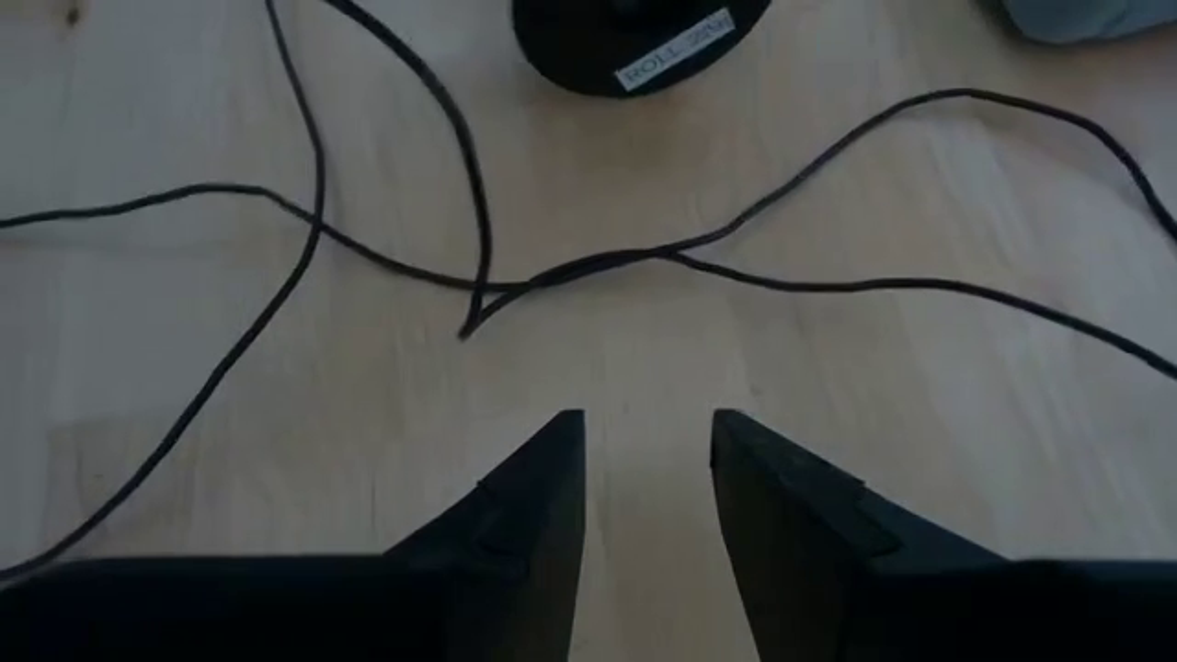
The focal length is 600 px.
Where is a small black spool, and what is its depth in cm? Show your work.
Position in the image: (618, 48)
Edge pixels: (523, 48), (731, 48)
Apparent size = 731 - 523 = 208 px
Actual size ≈ 5.6 cm
Distance from the camera = focal length * actual size / apparent size = 600 * 5.6 / 208 = 16.2 cm
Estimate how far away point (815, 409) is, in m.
0.147
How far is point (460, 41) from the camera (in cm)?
18.3
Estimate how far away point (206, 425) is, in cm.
14.7
